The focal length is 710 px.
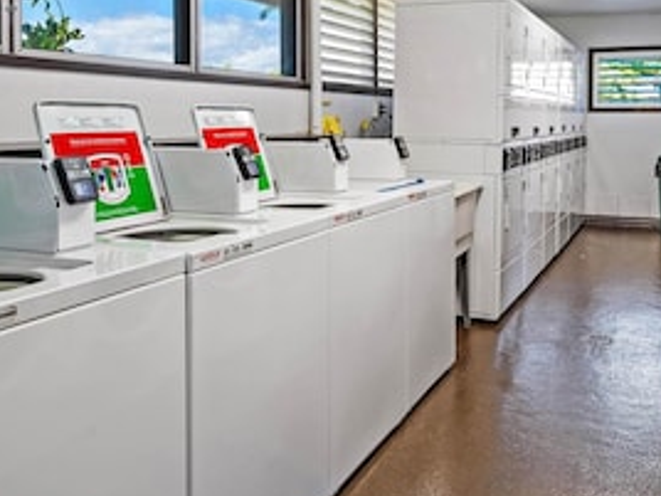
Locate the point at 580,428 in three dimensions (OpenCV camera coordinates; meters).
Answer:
(1.03, 0.72, 2.94)

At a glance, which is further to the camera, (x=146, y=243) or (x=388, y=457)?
(x=388, y=457)

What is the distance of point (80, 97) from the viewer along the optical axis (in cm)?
276

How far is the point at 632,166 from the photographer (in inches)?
303

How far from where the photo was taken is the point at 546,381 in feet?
11.3

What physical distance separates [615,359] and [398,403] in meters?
1.39

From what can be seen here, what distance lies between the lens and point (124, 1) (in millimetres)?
2990

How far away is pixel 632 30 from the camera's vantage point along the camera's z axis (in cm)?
748

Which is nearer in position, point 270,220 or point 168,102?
point 270,220

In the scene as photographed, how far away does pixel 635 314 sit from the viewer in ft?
14.6

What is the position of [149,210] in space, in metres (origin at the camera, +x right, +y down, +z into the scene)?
(-0.57, -0.13, 2.38)

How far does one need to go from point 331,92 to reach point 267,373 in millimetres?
2849

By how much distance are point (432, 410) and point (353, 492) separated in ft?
2.40

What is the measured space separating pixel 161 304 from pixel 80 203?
35 cm

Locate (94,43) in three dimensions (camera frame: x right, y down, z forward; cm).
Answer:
(-92, -82, 284)

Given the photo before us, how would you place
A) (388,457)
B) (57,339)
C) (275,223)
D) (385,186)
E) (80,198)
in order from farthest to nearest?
(385,186)
(388,457)
(275,223)
(80,198)
(57,339)

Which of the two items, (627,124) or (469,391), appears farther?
(627,124)

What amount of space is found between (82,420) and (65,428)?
4 cm

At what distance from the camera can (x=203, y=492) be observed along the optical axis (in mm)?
1830

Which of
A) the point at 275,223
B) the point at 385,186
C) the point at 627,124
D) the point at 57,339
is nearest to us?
the point at 57,339

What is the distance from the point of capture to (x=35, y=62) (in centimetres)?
258

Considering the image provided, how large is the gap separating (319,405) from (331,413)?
110mm

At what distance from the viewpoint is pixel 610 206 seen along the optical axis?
790 cm
